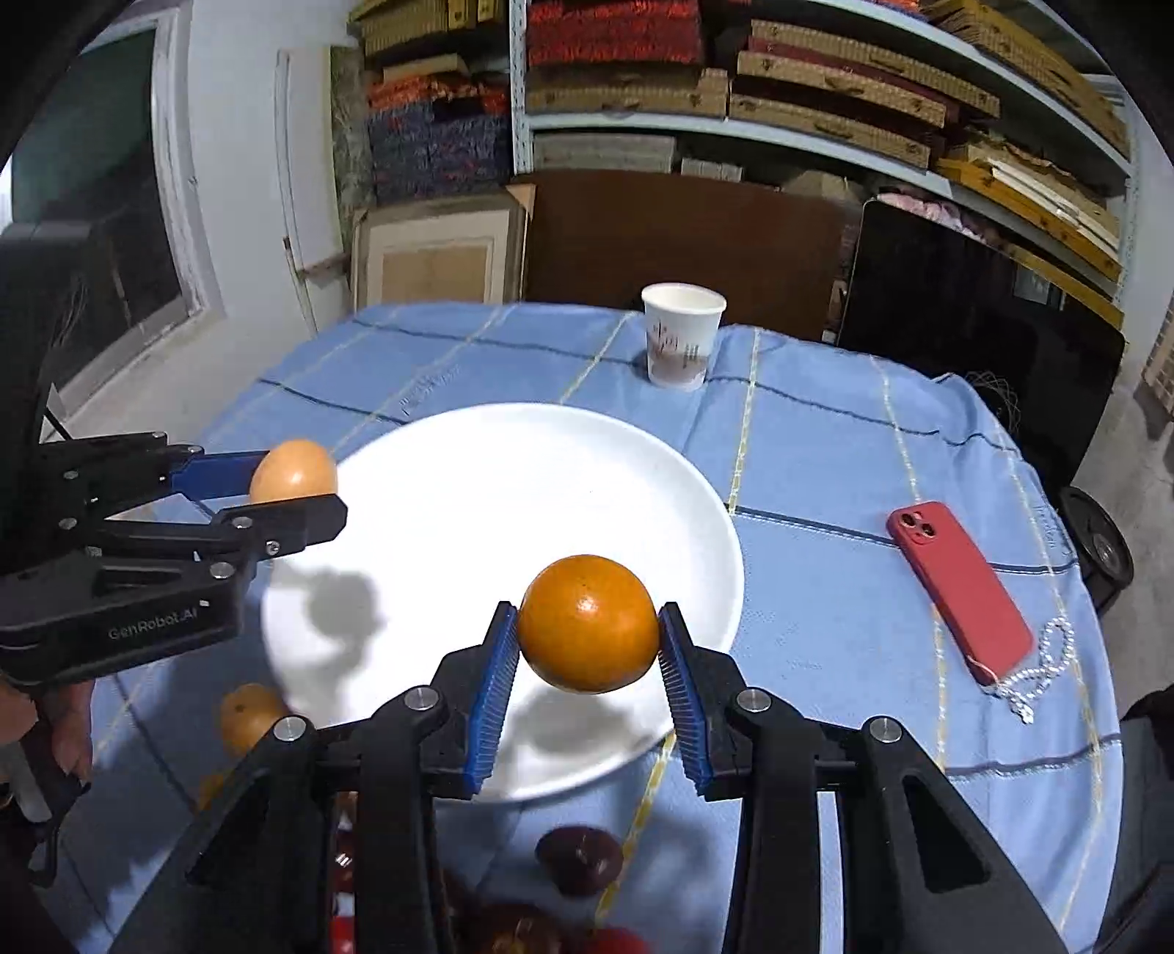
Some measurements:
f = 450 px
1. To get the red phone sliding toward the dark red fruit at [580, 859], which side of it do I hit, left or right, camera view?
right
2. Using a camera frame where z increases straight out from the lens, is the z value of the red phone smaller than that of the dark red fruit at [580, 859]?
no
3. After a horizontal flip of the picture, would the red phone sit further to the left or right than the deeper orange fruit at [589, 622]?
left
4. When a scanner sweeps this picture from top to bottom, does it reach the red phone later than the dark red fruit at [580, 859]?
no
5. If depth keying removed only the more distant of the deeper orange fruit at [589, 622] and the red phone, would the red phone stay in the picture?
no
